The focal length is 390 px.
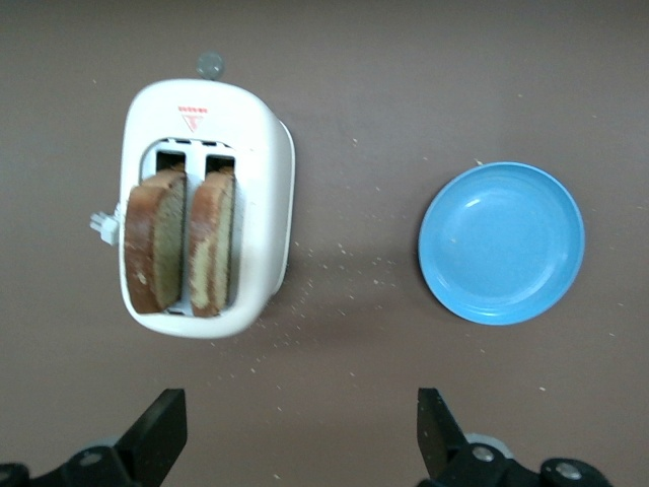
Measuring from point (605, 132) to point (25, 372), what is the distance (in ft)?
2.642

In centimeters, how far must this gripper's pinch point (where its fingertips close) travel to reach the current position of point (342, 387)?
37.9

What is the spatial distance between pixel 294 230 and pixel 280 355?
16.6cm

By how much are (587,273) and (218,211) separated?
1.558ft

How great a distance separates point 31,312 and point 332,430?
16.70 inches

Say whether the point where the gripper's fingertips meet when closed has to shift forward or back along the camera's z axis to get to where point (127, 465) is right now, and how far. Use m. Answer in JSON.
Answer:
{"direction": "back", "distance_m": 0.055}

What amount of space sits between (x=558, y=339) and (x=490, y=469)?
0.497 m

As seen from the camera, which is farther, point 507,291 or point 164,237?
point 507,291

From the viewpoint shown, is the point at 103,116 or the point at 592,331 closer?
the point at 103,116

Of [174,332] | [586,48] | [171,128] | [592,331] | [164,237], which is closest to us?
[164,237]

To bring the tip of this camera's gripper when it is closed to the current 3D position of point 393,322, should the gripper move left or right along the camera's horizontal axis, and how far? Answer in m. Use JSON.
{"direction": "right", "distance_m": 0.096}

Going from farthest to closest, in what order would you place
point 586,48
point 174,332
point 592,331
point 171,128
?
point 592,331 > point 586,48 > point 174,332 > point 171,128

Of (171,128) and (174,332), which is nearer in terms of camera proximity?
(171,128)

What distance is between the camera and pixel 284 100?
472 mm

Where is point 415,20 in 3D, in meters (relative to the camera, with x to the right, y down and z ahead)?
(0.103, -0.268, 0.460)

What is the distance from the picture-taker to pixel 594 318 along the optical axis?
51.0 cm

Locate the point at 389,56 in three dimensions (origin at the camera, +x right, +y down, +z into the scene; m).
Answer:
(0.074, -0.228, 0.466)

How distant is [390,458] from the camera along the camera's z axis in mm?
536

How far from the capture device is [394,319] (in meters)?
0.510

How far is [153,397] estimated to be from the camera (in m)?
0.523

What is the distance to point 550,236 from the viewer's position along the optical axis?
19.08 inches

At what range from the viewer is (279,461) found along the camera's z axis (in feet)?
1.761

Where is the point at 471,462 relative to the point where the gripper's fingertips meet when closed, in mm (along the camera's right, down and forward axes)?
(47, -7, -64)

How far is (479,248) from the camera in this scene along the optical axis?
1.607 ft

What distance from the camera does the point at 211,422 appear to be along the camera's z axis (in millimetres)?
529

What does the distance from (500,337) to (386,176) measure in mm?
259

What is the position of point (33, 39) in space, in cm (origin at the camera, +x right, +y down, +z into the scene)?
(-34.7, -24.7, 46.2)
